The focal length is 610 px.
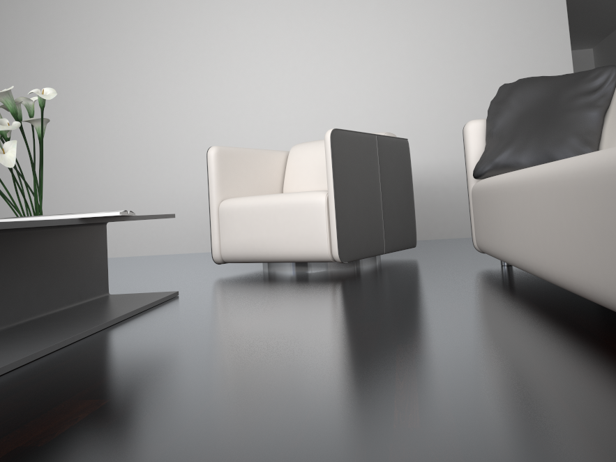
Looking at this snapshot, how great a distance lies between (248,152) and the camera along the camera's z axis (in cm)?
336

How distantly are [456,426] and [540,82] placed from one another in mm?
2103

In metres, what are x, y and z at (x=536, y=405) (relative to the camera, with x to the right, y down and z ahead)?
(0.33, 0.25, 0.92)

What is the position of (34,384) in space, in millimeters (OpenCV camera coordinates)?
(-525, 291, 1225)

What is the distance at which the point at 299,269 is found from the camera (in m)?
3.04

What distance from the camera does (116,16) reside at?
5146 mm

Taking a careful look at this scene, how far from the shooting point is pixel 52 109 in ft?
17.3

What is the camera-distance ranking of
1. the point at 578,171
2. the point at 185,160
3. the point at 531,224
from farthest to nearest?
1. the point at 185,160
2. the point at 531,224
3. the point at 578,171

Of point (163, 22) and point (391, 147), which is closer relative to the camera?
point (391, 147)

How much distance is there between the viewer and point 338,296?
211 cm

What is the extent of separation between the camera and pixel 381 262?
3.22 metres

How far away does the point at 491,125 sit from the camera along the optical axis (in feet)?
8.78

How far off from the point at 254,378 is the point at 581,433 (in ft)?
1.85

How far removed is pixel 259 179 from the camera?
11.2 feet

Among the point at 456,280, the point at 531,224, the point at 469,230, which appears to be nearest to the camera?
the point at 531,224

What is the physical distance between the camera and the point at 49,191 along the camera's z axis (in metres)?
5.30

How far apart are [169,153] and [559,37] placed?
10.7ft

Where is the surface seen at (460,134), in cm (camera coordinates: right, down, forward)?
(119, -75, 476)

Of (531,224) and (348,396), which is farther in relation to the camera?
(531,224)

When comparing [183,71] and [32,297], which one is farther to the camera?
[183,71]

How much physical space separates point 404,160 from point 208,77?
234cm

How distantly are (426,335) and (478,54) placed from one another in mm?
3812

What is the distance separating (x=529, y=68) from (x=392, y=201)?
2210 millimetres
